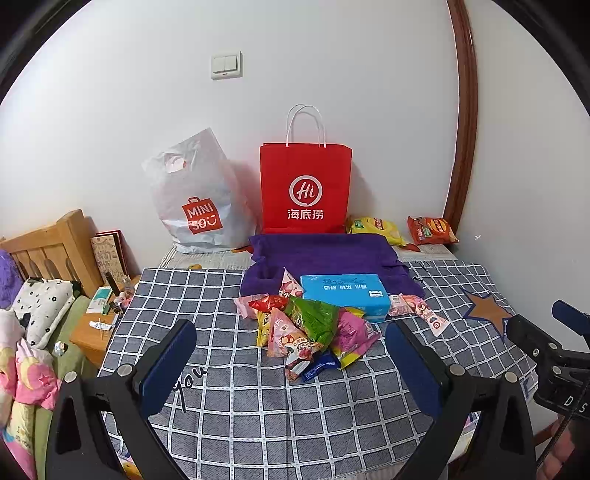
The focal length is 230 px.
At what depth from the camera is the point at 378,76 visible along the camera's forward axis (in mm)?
481

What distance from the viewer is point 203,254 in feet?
1.942

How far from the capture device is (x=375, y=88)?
50.4cm

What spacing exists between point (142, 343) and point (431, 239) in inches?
32.68

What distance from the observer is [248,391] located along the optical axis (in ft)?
0.893

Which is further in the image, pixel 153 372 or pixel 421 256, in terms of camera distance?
pixel 421 256

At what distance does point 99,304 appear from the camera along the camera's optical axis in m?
0.603

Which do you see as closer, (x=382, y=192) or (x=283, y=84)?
(x=283, y=84)

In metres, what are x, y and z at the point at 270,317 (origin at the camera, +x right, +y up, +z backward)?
(-0.034, -0.098, -0.359)

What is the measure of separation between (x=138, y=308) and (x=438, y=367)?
503mm

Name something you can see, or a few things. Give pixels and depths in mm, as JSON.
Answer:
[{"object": "blue tissue pack", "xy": [346, 295], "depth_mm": 376}, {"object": "green packet", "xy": [313, 319], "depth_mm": 286}, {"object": "red paper bag", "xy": [305, 190], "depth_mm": 563}, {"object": "checked cloth", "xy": [229, 391], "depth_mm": 277}, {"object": "purple towel", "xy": [325, 254], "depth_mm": 586}, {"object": "white MINISO bag", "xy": [195, 206], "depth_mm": 523}]

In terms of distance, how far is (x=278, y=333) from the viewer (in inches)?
12.02

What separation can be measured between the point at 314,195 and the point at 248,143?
24.4cm

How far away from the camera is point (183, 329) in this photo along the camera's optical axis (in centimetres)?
9.0

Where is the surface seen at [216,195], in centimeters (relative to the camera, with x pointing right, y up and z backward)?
(-17.6, 14.5, -50.4)

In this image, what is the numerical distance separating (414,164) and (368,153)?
17.6cm

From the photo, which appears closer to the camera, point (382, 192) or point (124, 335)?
point (124, 335)

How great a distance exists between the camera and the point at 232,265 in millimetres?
546
